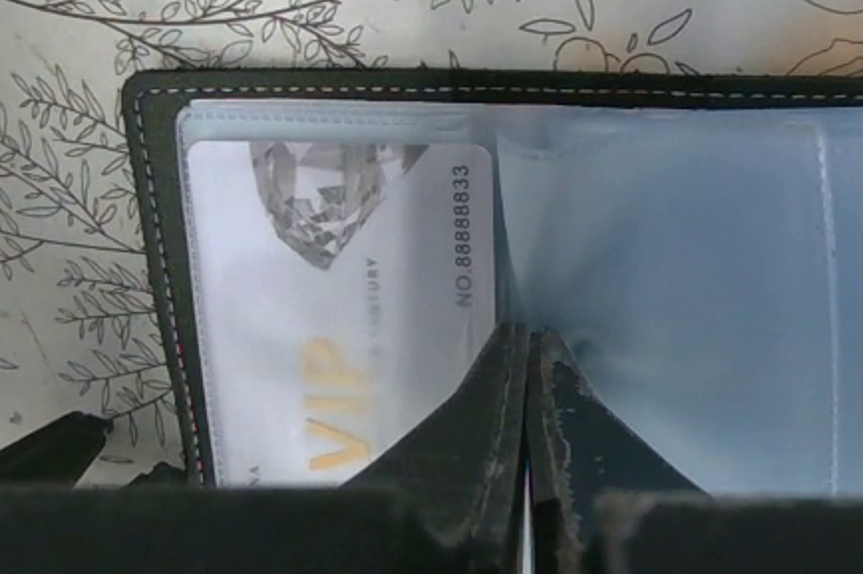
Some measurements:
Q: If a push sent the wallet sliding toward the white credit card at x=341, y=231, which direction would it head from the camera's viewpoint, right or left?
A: left
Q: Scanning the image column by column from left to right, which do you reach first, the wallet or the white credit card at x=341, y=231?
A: the white credit card
